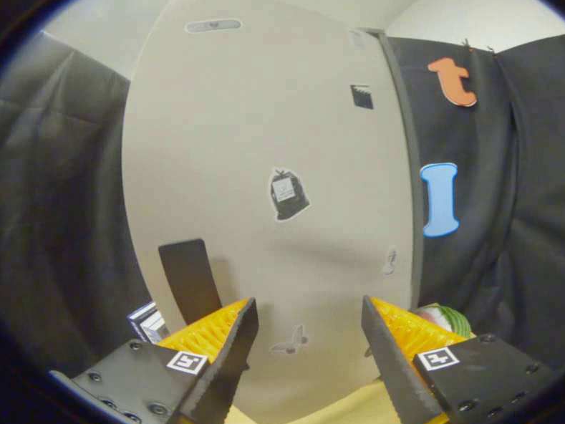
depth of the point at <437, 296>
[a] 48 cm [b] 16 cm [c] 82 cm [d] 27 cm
c
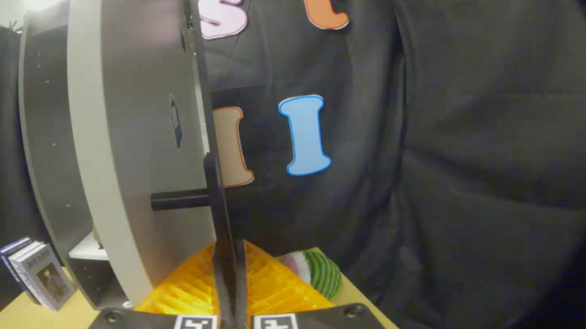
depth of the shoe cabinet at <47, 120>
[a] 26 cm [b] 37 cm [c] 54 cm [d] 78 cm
b
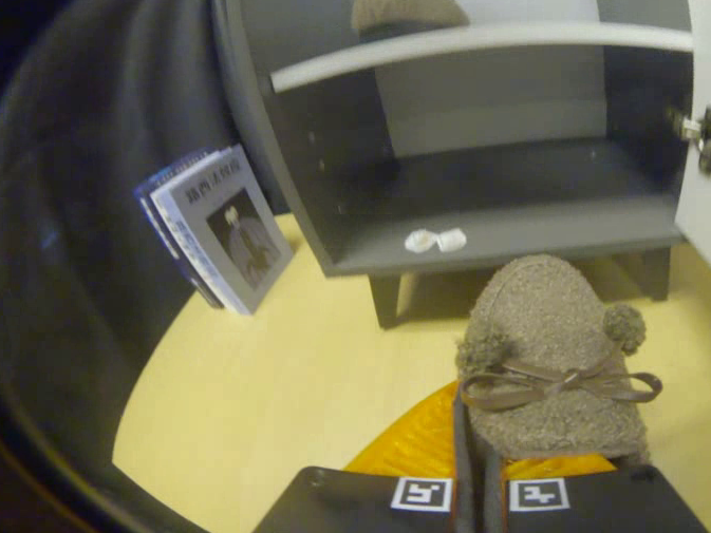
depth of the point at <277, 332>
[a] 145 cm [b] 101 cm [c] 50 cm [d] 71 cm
c
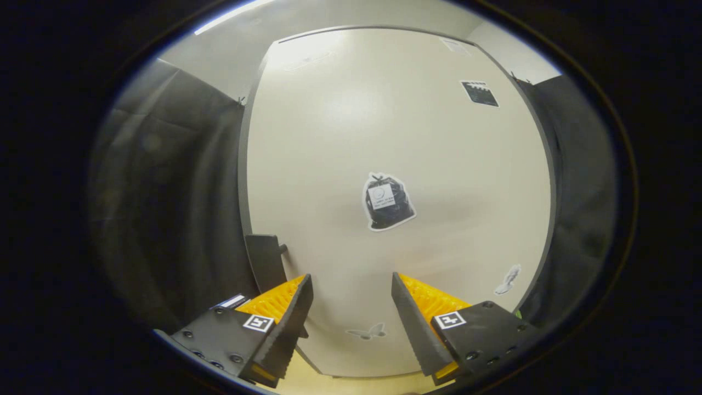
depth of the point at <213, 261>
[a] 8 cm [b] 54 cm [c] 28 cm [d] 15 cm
b
